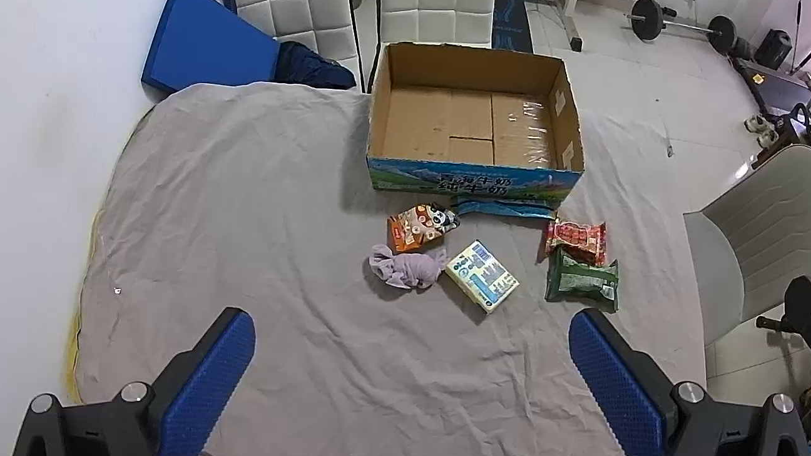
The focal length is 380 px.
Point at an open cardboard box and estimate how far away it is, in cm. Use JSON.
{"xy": [473, 86], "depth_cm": 74.3}
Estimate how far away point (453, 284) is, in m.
0.576
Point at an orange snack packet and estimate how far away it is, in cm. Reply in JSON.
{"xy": [420, 226], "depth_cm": 58.5}
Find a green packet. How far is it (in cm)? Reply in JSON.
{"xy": [582, 283], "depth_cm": 54.6}
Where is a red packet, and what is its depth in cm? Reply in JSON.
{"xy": [576, 239], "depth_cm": 58.7}
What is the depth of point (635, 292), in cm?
56.5
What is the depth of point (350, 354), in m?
0.522
